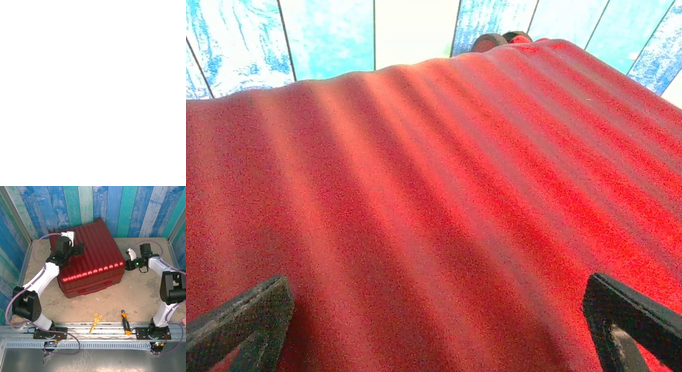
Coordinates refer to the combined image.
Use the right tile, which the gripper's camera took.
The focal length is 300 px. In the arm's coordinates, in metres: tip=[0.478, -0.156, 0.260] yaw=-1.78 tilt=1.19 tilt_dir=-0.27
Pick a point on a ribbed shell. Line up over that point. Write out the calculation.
Ribbed shell: at (442, 195)
Going straight down, the gripper lands at: (432, 304)
Gap right in the image ≈ 0.003 m
Gap up in the image ≈ 0.047 m
Image right, in the arm's axes = (cos(yaw), sin(yaw)) = (cos(-1.78), sin(-1.78)) = (-0.208, -0.978)
Image up, in the arm's axes = (-sin(yaw), cos(yaw)) = (0.978, -0.208)
Move = gap right · image right + gap up · image up = 0.003 · (-0.208, -0.978) + 0.047 · (0.978, -0.208) = (0.045, -0.013) m
Target = tip + move = (0.478, -0.156) + (0.045, -0.013) = (0.523, -0.169) m
Length of the move = √(0.045² + (-0.013)²) = 0.047 m
Lined up before moving (within 0.02 m)? 0.047 ≥ 0.02, so no
